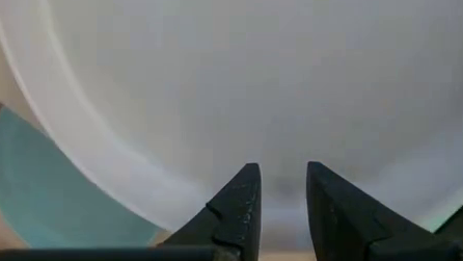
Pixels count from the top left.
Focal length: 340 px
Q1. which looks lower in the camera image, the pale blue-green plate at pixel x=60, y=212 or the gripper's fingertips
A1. In the camera image, the pale blue-green plate at pixel x=60, y=212 appears lower than the gripper's fingertips.

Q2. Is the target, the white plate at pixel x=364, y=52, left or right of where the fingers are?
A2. The answer is right.

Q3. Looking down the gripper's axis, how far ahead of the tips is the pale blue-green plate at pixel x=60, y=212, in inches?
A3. Approximately 7.7 inches.

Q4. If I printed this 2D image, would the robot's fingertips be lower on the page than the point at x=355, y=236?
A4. No.

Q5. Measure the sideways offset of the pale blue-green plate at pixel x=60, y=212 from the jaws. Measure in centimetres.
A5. About 21.1 centimetres left, I think.

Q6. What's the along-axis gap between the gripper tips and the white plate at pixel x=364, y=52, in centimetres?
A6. About 1.9 centimetres, forward only.

